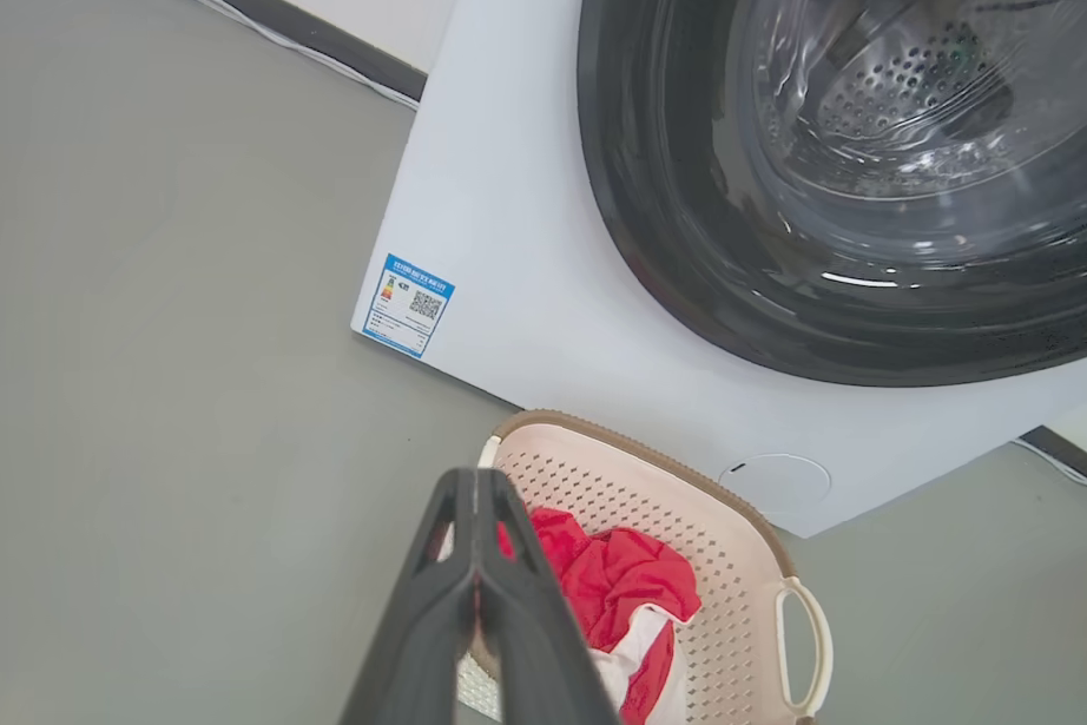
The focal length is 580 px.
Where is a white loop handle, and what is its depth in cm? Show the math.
Location: (814, 698)
Edge pixels: (800, 582), (810, 716)
Apparent span = √((810 − 800)² + (716 − 582)²) = 134 px
Physical span ≈ 10.3 cm
Depth = focal length × physical span ÷ apparent span = 580 × 10.3 ÷ 134 = 44.6 cm
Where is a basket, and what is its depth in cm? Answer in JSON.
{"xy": [584, 472], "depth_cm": 54.0}
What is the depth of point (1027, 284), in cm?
40.6
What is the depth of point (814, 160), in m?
0.408
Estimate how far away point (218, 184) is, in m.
0.706
